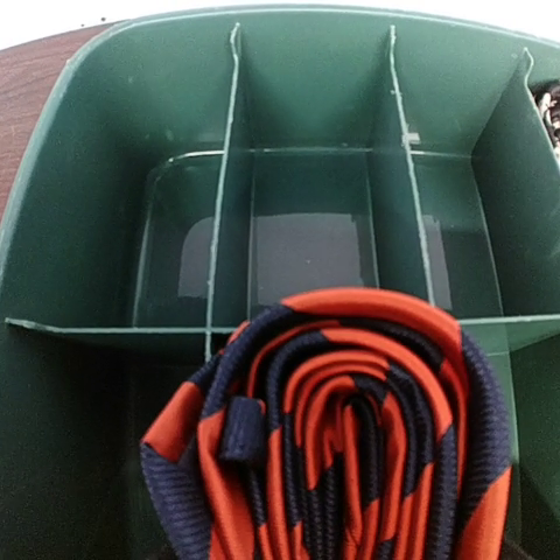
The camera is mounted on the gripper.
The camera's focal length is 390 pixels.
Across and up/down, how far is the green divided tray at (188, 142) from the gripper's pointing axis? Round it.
Left by 8 cm; up by 8 cm
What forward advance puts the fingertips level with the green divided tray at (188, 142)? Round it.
Approx. 13 cm
